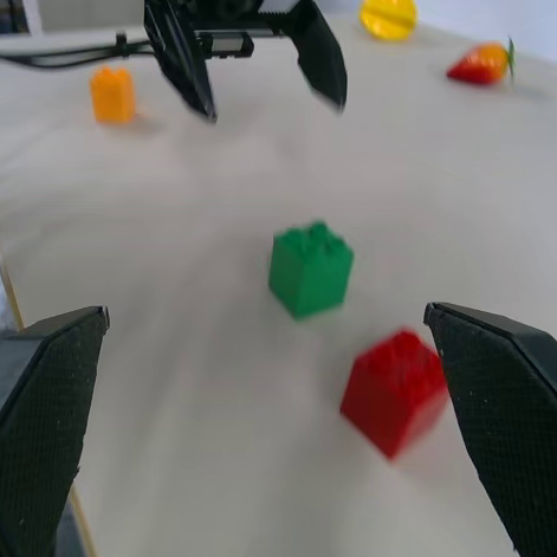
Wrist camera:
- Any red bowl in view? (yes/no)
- No.
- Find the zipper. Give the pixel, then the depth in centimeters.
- I'd need a view that shows the zipper, and this one doesn't.
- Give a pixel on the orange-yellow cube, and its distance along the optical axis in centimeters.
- x=111, y=94, 42.0 centimeters
